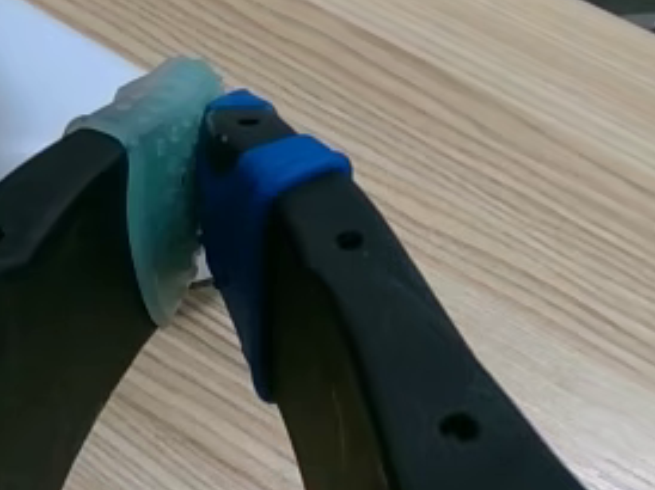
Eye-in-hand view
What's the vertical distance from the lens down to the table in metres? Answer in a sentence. The lens's height over the table is 0.231m.
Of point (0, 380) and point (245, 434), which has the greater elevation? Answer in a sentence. The one that's higher is point (0, 380).
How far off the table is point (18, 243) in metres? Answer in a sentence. Relative to the table, the height of point (18, 243) is 0.156m.
